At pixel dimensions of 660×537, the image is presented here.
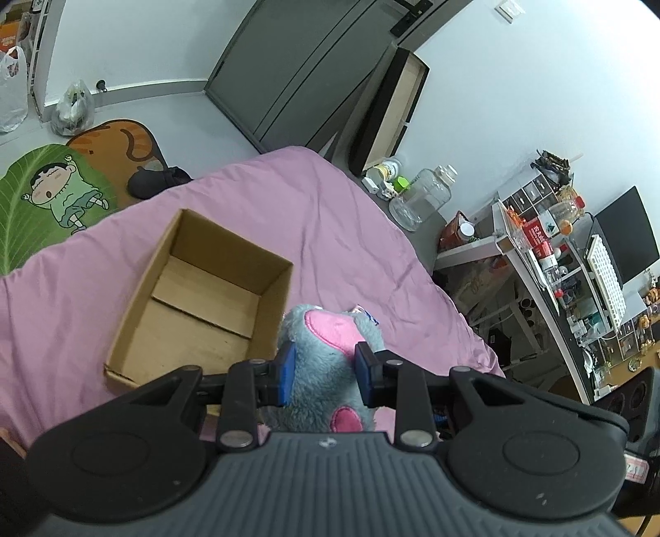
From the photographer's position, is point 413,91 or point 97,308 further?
point 413,91

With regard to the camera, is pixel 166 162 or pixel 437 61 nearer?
pixel 437 61

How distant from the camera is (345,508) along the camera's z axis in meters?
0.04

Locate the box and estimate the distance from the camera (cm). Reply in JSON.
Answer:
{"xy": [198, 289], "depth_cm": 36.6}

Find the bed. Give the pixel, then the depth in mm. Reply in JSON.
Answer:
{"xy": [351, 215], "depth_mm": 647}

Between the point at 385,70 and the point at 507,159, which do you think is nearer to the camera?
the point at 385,70

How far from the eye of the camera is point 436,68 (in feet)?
2.88

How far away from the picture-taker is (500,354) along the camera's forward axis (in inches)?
44.53

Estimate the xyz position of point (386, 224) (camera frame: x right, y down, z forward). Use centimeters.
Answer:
(14.2, -12.3, 71.7)

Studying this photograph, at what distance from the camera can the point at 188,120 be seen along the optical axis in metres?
1.18

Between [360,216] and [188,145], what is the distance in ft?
2.95

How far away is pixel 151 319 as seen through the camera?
1.030 feet

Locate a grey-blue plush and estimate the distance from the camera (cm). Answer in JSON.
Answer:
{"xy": [330, 331], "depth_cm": 15.1}

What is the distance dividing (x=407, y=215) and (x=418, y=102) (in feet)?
1.62

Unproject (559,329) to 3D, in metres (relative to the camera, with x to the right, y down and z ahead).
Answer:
(0.642, 0.148, 0.659)

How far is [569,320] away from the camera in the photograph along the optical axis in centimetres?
84.6

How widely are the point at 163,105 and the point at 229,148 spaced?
403mm

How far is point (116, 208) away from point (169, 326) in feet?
2.33

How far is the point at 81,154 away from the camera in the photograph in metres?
0.75

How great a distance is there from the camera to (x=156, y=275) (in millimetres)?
315
